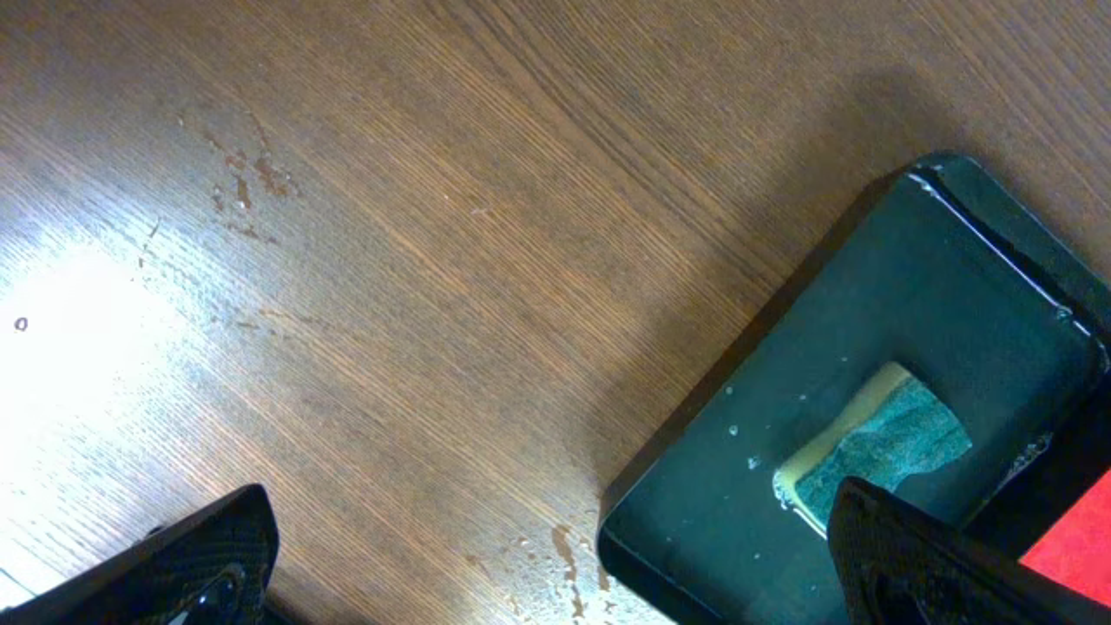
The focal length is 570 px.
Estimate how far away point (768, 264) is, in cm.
31.2
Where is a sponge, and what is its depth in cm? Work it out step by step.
Pixel: (896, 434)
Opposite edges: (808, 523), (935, 398)
Apparent span = sqrt((935 - 808)^2 + (523 - 398)^2) = 178 px
True span ≈ 9.4 cm
Depth = focal length * true span / apparent span = 570 * 9.4 / 178 = 30.1 cm
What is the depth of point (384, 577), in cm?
32.9
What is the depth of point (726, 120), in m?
0.30
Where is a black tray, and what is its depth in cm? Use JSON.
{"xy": [940, 287], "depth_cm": 31.2}
